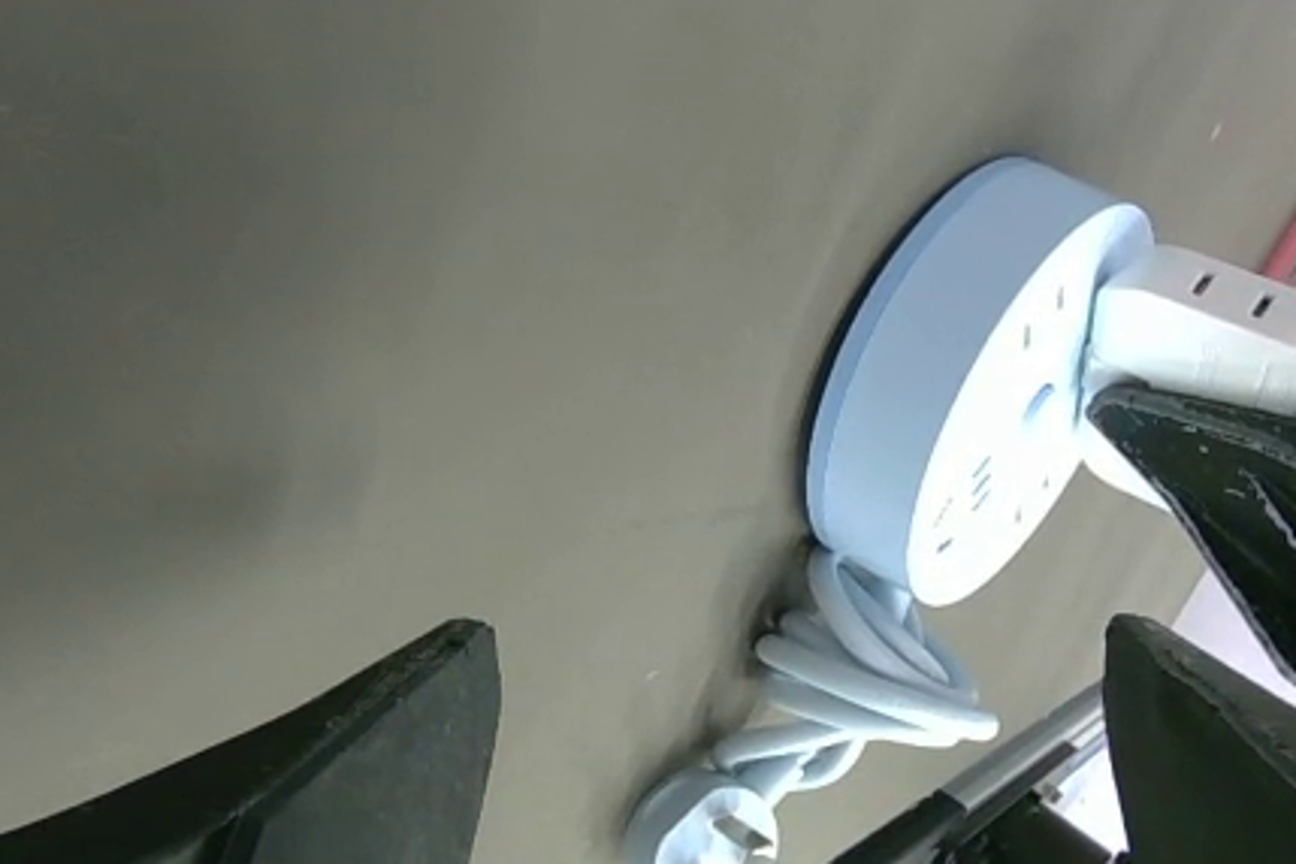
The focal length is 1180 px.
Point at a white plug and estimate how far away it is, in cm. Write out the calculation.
Location: (1191, 324)
Edge pixels: (1223, 401), (1232, 268)
Apparent size = sqrt((1232 - 1223)^2 + (401 - 268)^2) = 133 px
Physical size: about 2.8 cm
Distance = focal length * physical size / apparent size = 1180 * 2.8 / 133 = 24.8 cm
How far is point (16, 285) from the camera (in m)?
0.110
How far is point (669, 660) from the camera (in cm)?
26.1
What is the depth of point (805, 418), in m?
0.248
